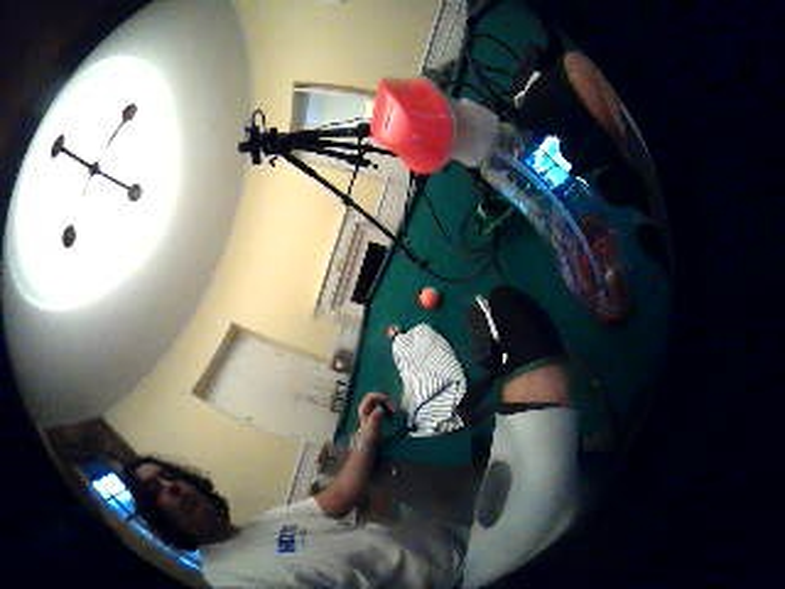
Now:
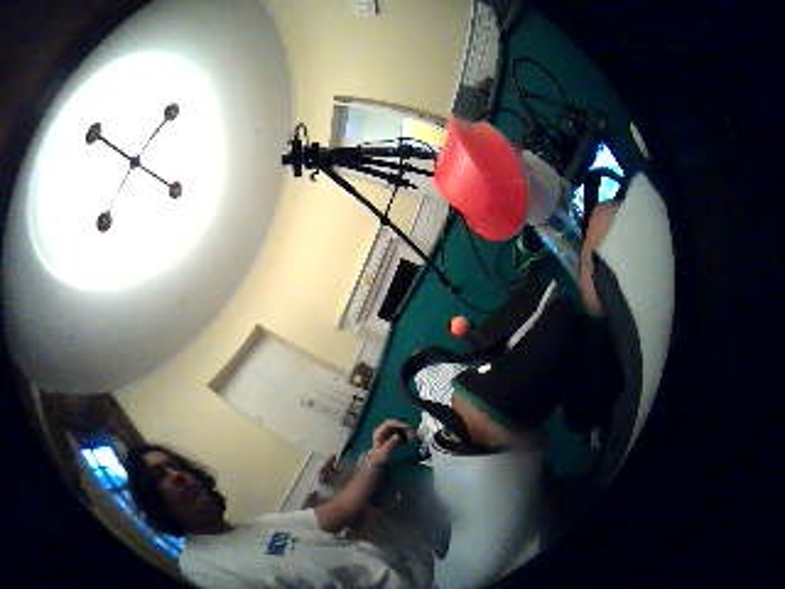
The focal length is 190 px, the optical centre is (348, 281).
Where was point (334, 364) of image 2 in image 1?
[314, 353]
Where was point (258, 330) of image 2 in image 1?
[234, 328]
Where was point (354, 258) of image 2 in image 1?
[322, 245]
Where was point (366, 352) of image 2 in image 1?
[344, 336]
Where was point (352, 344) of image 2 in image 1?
[329, 331]
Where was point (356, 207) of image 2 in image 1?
[318, 190]
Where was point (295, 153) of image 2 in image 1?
[253, 139]
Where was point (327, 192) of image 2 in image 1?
[288, 179]
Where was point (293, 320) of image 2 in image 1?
[267, 314]
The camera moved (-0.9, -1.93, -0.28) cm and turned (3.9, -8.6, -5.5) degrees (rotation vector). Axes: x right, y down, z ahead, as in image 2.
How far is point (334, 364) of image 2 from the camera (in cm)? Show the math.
In image 1: (314, 353)
Lens distortion: small
With the camera's turn undone = (314, 353) rotated by (-3.9, 8.6, 5.5) degrees = (335, 364)
Shift in x = 335 − 334 = 1 px, too small to triangulate
Depth by eye ≈ 284.6 cm
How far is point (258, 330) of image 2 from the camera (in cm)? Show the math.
In image 1: (234, 328)
Lens distortion: too large to triangulate
Depth by eye ≈ 313.2 cm
